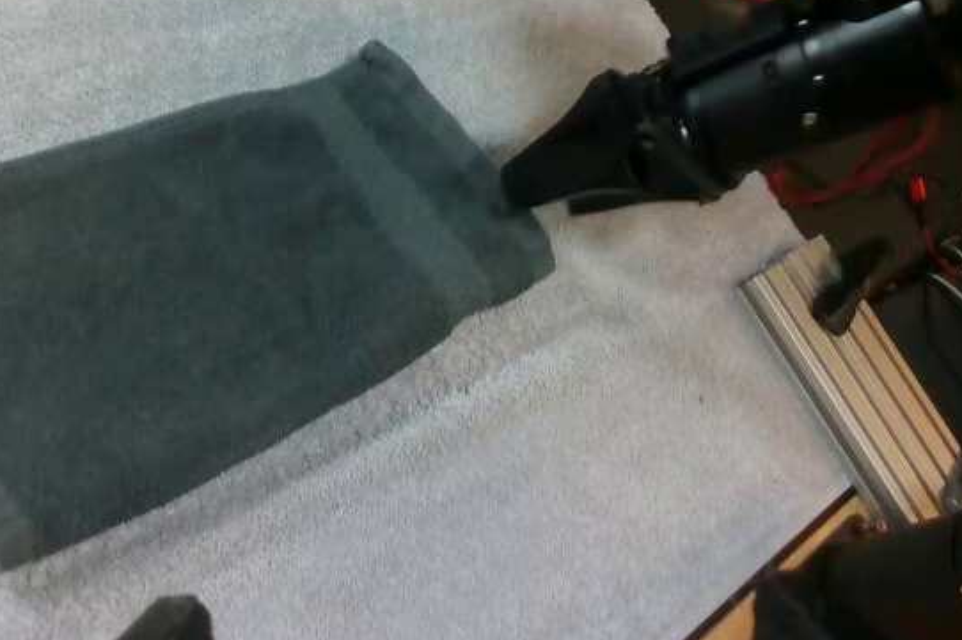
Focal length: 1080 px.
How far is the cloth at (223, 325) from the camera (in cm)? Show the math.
True size: about 14.3 cm
Opposite edges: (137, 126), (273, 440)
Size in the image = sqrt((273 - 137)^2 + (440 - 126)^2) = 342 px
Distance = focal length * true size / size in the image = 1080 * 14.3 / 342 = 45.2 cm
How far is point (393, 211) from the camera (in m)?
0.50
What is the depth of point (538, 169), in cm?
48.2
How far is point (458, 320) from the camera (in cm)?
49.8
